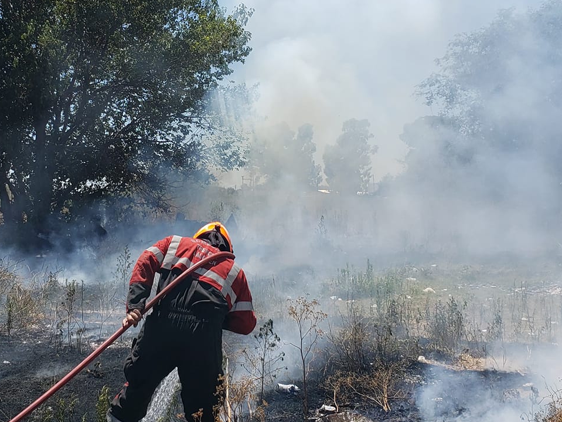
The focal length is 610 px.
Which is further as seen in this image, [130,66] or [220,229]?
[130,66]

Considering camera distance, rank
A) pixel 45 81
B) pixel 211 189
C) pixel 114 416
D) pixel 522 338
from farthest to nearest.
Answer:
1. pixel 211 189
2. pixel 45 81
3. pixel 522 338
4. pixel 114 416

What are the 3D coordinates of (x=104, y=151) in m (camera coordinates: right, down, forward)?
(-4.23, -1.44, 14.10)

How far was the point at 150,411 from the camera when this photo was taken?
516cm

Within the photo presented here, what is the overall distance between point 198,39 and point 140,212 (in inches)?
194

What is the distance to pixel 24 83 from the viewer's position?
492 inches

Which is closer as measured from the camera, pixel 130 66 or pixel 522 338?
pixel 522 338

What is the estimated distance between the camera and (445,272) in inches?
570

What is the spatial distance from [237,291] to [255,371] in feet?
8.03

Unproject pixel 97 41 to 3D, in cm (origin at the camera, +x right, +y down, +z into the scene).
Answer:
(-418, -383, 1312)

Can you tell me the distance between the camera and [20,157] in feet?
44.1

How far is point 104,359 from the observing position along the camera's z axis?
672 centimetres

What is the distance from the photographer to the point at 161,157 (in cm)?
1492

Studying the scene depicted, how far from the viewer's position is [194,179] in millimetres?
15816

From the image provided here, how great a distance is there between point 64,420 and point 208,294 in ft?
5.67

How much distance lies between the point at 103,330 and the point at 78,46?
754 centimetres

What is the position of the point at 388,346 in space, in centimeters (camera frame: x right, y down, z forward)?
(120, 152, 750)

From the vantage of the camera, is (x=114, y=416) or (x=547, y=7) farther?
(x=547, y=7)

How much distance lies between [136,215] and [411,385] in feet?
35.2

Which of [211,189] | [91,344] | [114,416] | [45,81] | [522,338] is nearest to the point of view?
[114,416]

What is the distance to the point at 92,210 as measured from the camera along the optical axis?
48.4 ft

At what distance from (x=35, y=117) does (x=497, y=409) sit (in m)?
11.2

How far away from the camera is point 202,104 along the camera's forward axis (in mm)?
14818
